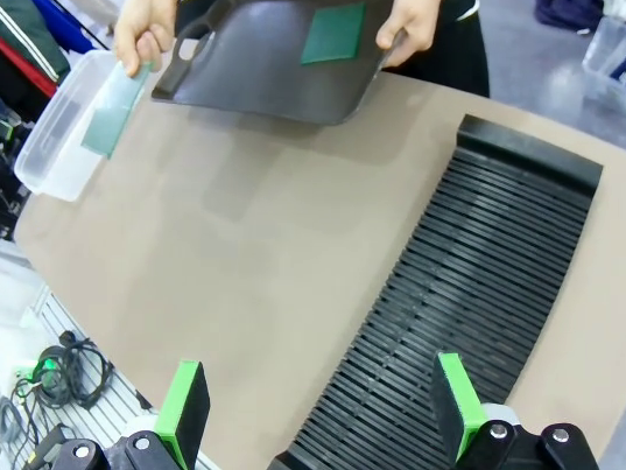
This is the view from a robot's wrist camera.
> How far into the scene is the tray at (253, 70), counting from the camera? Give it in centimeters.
59.6 centimeters
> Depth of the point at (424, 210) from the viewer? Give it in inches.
19.9 inches
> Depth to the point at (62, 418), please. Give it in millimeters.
775 millimeters
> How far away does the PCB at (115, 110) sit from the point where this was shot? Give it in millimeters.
439 millimeters
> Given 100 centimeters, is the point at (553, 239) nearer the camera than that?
Yes
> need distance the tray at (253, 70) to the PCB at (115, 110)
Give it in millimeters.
232 millimeters
